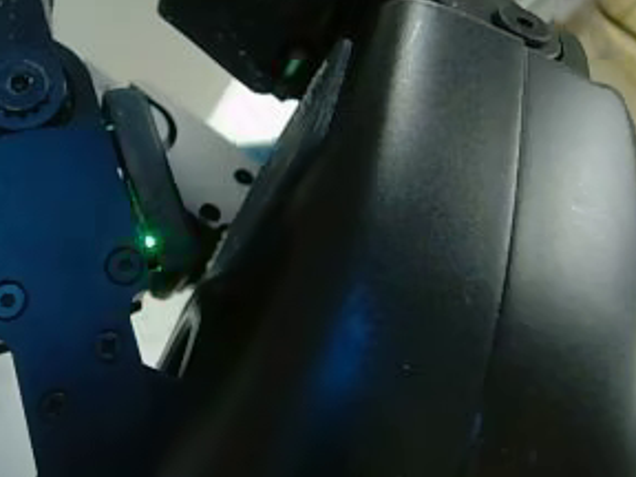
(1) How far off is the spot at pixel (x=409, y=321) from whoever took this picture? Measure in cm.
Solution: 6.4
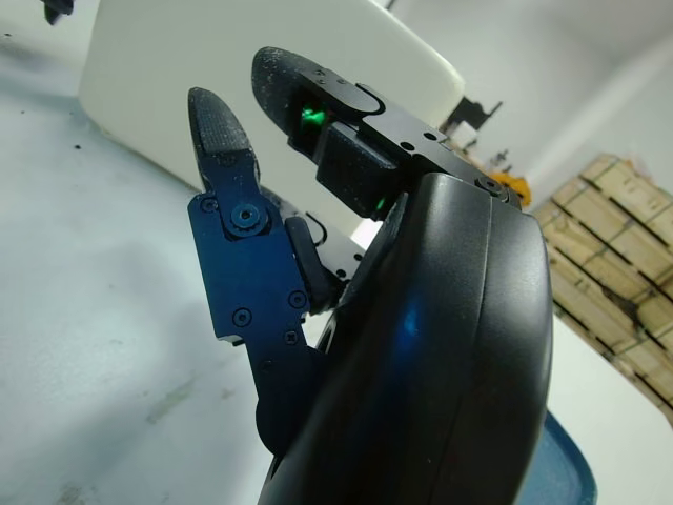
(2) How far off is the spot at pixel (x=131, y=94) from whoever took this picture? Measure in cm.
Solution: 22.7
